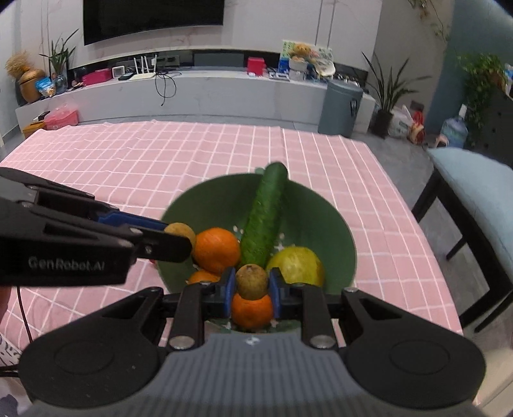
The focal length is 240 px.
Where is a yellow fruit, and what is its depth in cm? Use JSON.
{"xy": [298, 265], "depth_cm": 22.7}
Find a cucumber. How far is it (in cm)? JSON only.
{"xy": [263, 218], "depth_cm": 25.4}
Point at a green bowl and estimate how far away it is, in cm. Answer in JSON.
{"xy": [324, 212], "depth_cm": 27.1}
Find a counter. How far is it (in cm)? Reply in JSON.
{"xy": [96, 154], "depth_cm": 46.5}
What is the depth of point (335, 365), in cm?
4.4
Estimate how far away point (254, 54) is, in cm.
158.7
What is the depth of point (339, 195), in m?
0.416
